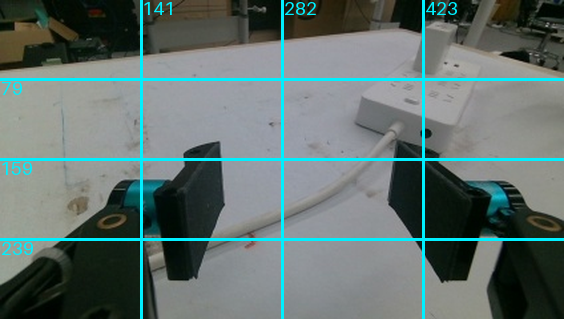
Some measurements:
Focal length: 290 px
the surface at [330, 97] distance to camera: 13.4 inches
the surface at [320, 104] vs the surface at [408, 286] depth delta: 6.7 inches
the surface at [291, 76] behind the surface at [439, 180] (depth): 12.1 inches
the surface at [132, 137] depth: 9.9 inches
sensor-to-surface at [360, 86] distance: 14.7 inches
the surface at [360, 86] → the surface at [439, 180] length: 12.4 inches
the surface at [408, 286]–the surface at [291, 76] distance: 11.8 inches
